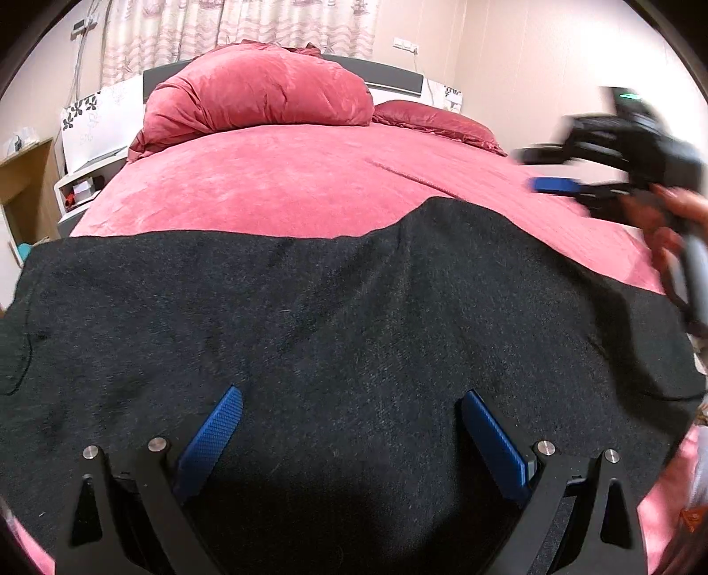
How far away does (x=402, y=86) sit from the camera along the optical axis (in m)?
1.449

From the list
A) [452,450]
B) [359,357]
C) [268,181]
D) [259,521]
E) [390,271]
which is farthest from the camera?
[268,181]

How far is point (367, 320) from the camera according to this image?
0.413 feet

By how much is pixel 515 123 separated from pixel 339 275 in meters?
2.303

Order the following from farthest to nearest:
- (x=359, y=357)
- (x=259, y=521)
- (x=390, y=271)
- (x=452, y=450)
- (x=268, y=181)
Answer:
(x=268, y=181), (x=390, y=271), (x=359, y=357), (x=452, y=450), (x=259, y=521)

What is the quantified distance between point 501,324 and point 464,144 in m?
1.170

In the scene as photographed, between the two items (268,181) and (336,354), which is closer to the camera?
(336,354)

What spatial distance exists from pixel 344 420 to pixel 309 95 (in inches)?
37.43

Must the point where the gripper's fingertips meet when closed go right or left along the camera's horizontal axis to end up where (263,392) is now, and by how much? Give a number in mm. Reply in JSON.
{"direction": "left", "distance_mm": 34}

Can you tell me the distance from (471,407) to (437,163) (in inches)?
22.01

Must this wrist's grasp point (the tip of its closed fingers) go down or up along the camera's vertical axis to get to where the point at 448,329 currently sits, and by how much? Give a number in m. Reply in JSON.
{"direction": "up", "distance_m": 0.023}

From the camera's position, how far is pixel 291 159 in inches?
15.35

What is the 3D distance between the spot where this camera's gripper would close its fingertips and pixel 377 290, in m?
0.046

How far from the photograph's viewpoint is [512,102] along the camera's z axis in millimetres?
1363

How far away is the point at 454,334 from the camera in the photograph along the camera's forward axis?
12.5 cm

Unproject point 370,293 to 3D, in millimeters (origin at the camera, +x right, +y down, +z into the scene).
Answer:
(10, -7, 138)

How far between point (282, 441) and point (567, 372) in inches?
5.80

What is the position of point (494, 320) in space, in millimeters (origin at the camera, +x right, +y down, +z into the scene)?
(78, 8, 132)

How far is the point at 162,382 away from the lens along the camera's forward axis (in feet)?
0.306

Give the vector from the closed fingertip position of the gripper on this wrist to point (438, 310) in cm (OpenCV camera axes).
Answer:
(4.6, -3.3, 0.3)

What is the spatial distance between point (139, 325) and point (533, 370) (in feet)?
0.670

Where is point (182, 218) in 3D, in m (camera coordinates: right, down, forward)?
(-0.175, -0.091, 0.232)

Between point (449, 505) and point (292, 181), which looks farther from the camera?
point (292, 181)

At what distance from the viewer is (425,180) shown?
1.208 ft

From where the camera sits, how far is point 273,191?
279 millimetres

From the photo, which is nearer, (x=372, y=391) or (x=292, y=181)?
(x=372, y=391)

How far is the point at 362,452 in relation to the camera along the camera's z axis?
3.40 inches
